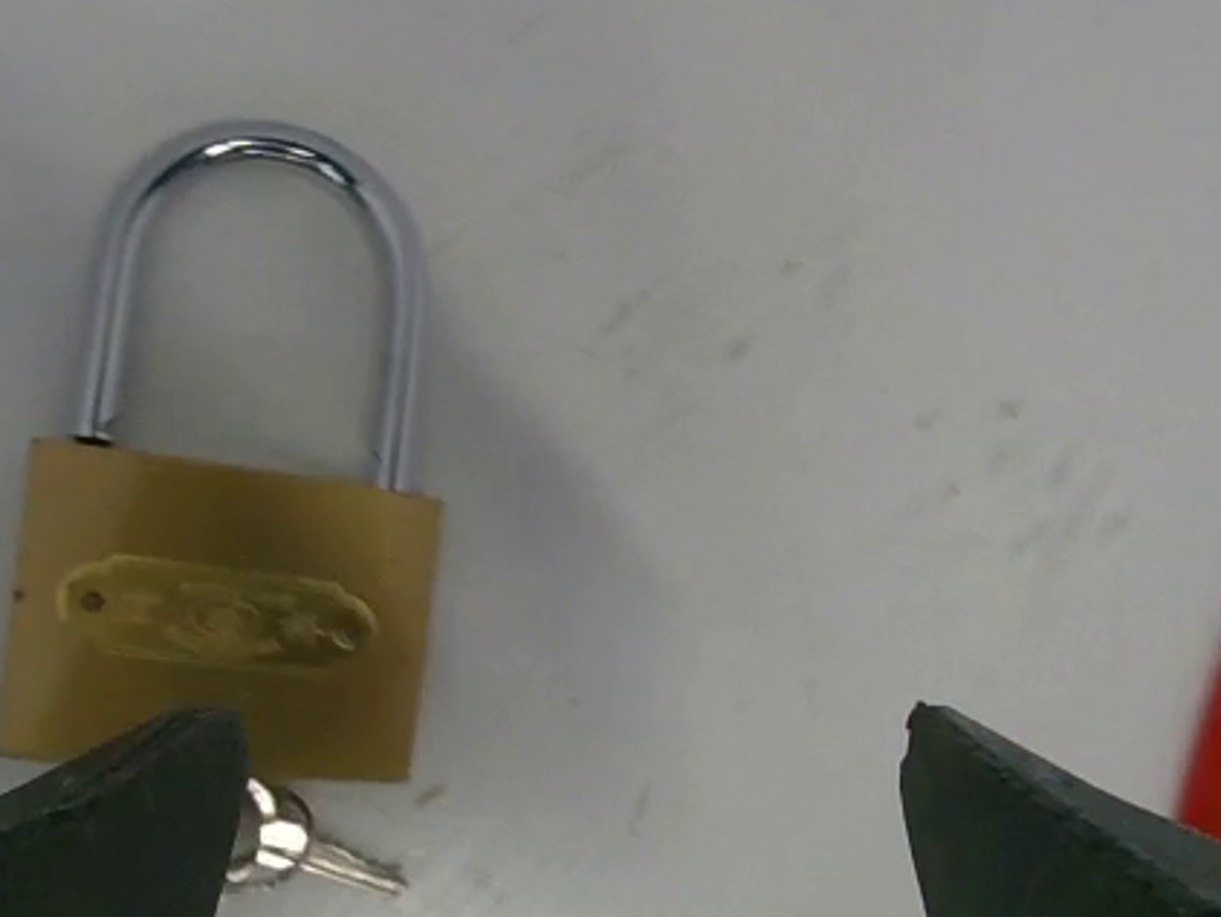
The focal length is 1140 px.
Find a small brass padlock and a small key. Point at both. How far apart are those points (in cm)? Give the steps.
Small brass padlock: pixel (180, 582), depth ≈ 17.8 cm
Small key: pixel (279, 820), depth ≈ 20.0 cm
Offset across the image ≈ 4.3 cm
Depth offset = 20.0 − 17.8 = 2.2 cm
Distance = √(offset across the image² + depth offset²) = √(4.3² + 2.2²) = 4.8 cm
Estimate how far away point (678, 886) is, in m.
0.229
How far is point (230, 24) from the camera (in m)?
0.196
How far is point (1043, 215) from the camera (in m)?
0.256
